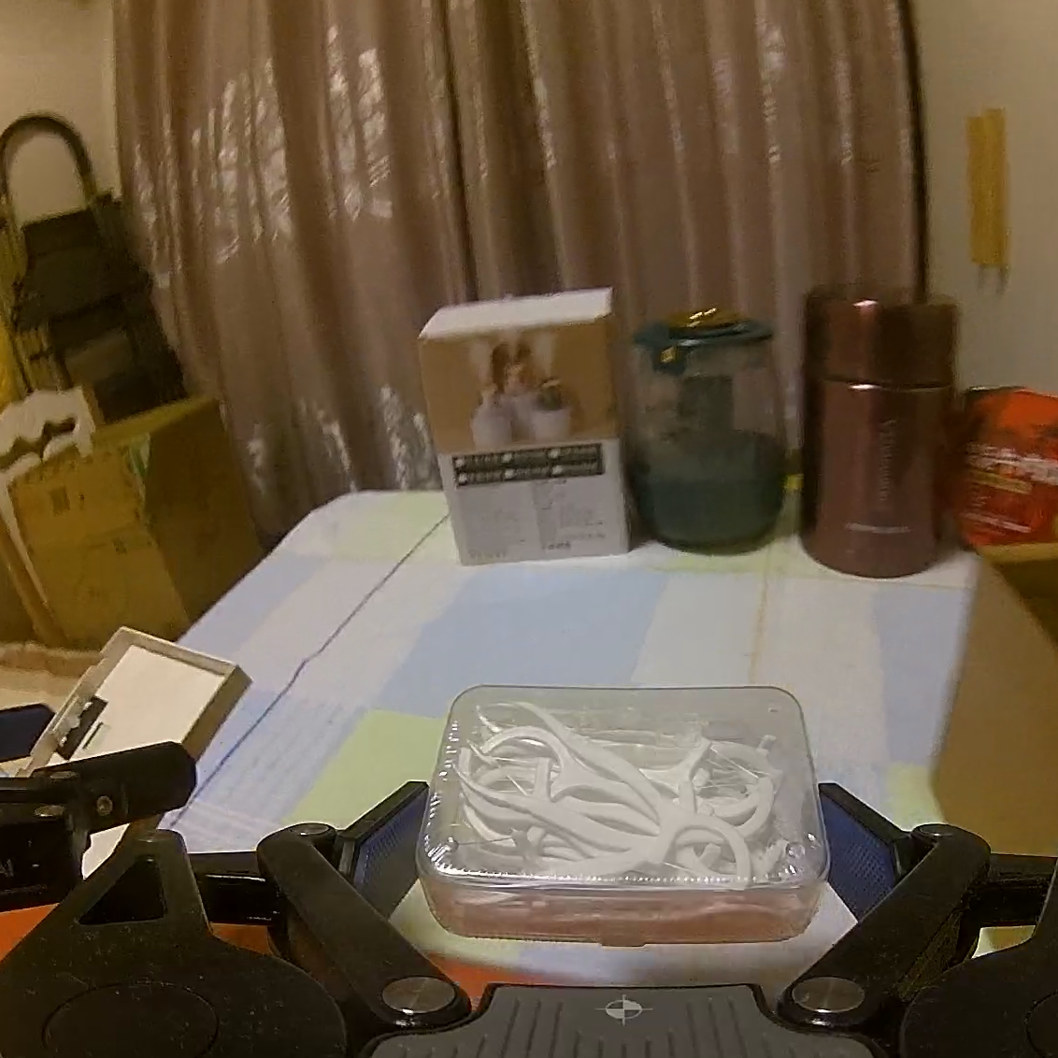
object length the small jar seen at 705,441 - 17.6 cm
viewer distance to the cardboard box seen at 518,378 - 45.2 cm
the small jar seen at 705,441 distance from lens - 47.3 cm
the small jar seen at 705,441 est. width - 11.3 cm
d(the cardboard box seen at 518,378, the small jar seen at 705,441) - 13.6 cm
